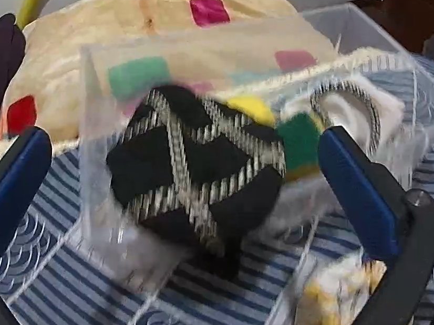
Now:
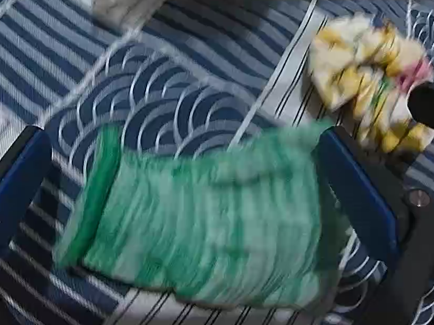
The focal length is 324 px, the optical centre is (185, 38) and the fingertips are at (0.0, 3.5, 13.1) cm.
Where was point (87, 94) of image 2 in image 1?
out of view
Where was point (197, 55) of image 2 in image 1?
[204, 316]
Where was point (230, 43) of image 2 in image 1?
[232, 303]
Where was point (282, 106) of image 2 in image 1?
out of view
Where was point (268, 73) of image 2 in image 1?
[264, 318]
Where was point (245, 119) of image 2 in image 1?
out of view
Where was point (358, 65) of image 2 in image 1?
[341, 302]
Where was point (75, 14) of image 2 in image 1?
[99, 280]
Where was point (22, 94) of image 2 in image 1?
out of view
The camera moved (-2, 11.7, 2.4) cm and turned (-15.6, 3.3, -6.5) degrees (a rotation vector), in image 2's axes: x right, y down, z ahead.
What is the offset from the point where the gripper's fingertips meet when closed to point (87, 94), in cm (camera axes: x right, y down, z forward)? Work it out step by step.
In image 1: out of view, so can't triangulate
Depth by eye ~ 14.2 cm
Right of the camera ~ -4.5 cm
Down from the camera ~ 2.6 cm
From the fingertips = (right, down, depth) - fingertips = (-4.5, 2.6, 14.2) - (0.0, 3.5, 13.1) = (-4.5, -0.9, 1.1) cm
Between the fingers? maybe
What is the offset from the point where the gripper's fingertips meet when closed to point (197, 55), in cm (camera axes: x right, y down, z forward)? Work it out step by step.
In image 1: (204, 316)
Lens distortion: too large to triangulate
Depth by eye ~ 16.0 cm
Right of the camera = (x - centre x) * depth / focal length = (197 - 185) * 16.0 / 324 = 0.6 cm
Down from the camera = (y - centre y) * depth / focal length = (55 - 38) * 16.0 / 324 = 0.8 cm
From the fingertips = (right, down, depth) - fingertips = (0.6, 0.8, 16.0) - (0.0, 3.5, 13.1) = (0.6, -2.7, 2.9) cm
Between the fingers? no
